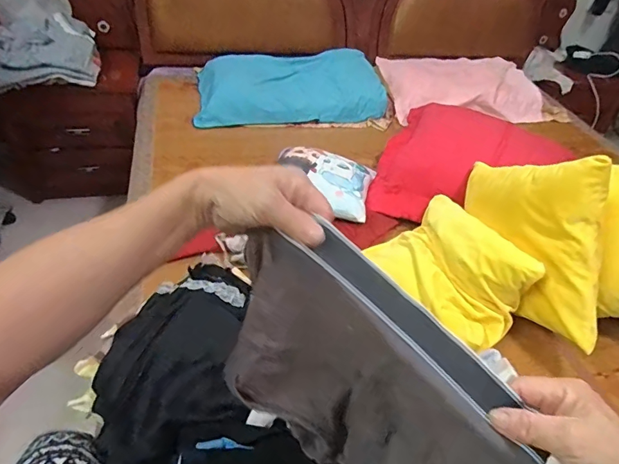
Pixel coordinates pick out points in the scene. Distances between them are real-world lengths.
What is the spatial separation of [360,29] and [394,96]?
35.9 centimetres

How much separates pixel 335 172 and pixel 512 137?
517 millimetres

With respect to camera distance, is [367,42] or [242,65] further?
[367,42]

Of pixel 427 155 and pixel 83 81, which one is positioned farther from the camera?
pixel 83 81

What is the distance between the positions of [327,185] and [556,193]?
51.7cm

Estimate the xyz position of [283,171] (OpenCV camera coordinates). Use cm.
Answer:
(-2.1, -5.2, 36.5)

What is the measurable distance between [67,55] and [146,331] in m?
1.152

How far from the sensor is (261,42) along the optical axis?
1.747 metres

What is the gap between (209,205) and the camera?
0.363m

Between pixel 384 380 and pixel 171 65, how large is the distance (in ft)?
5.289

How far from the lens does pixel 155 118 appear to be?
144.1 cm

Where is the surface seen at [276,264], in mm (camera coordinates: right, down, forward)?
(-28, 28, 376)

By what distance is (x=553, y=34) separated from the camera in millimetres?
1974

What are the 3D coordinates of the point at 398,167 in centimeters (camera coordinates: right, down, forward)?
(24.9, -18.1, 117.6)

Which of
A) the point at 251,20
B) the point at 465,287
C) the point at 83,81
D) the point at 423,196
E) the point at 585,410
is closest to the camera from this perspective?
the point at 585,410

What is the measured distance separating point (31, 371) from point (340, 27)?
1766 millimetres

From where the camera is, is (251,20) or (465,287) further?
(251,20)

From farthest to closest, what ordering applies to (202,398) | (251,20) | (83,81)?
(251,20)
(83,81)
(202,398)

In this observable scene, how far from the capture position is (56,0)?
160.2 centimetres

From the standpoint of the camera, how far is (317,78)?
5.128 feet

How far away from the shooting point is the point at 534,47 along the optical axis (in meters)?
1.957

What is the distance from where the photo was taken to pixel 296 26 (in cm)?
175.3

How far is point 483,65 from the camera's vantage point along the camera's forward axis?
175.3cm
